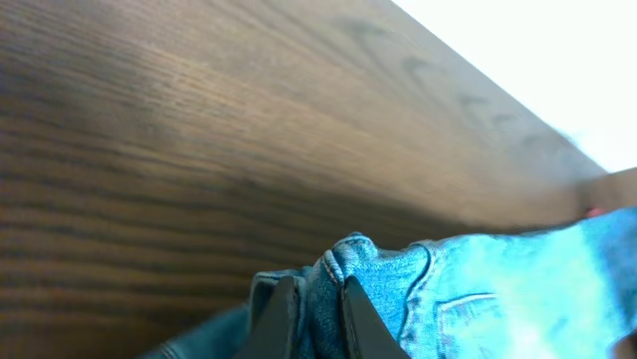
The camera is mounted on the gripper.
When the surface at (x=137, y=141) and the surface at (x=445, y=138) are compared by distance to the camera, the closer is the surface at (x=137, y=141).
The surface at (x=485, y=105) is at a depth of 19.1 inches.
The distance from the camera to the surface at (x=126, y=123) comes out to 6.2 inches.
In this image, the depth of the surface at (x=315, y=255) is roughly 7.9 inches.
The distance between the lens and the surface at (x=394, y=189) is 10.8 inches.
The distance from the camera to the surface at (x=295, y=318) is 2.8 inches.
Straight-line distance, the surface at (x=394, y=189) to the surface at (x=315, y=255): 4.2 inches.
